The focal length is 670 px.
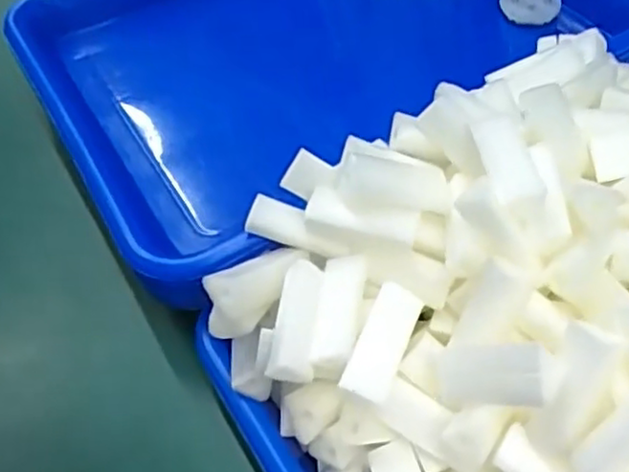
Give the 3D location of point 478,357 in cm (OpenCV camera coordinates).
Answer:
(5.8, 4.3, 23.3)

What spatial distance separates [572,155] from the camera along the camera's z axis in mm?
285

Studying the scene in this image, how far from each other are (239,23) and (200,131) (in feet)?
0.28

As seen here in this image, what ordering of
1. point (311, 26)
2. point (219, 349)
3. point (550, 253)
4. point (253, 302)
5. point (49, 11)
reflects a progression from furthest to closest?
point (311, 26) → point (49, 11) → point (219, 349) → point (253, 302) → point (550, 253)

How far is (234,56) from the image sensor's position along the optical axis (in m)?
0.50

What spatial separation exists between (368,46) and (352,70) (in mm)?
22

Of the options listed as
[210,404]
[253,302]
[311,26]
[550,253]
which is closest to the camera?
[550,253]

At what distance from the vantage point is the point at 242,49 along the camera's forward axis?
495mm

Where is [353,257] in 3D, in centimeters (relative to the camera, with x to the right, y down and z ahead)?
(1.7, 0.8, 27.6)

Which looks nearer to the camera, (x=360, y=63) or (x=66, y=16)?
(x=66, y=16)

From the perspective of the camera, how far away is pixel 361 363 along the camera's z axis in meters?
0.25

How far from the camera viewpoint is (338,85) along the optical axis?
512mm

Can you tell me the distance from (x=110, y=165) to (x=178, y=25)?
0.16 metres

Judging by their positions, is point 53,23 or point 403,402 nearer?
point 403,402

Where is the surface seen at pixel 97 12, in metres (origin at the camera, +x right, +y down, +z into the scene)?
(-0.137, -0.143, 0.449)

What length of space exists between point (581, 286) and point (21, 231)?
315 millimetres

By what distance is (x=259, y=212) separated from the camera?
29.0 cm

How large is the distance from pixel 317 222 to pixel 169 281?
0.07 metres

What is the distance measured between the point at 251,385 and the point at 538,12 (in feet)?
0.97

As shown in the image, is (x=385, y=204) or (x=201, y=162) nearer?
(x=385, y=204)

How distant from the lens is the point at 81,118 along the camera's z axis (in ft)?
1.26

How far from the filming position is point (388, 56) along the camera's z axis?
49.3cm

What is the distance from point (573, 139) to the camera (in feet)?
0.93
